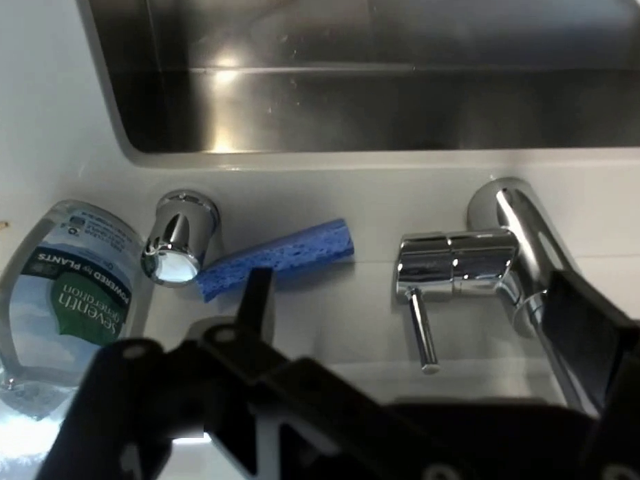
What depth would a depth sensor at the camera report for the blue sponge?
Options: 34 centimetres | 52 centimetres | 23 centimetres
34 centimetres
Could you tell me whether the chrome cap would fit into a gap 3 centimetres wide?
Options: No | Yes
No
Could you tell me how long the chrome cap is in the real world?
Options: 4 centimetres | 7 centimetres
7 centimetres
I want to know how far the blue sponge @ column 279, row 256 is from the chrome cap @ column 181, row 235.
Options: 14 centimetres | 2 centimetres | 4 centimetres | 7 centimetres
7 centimetres
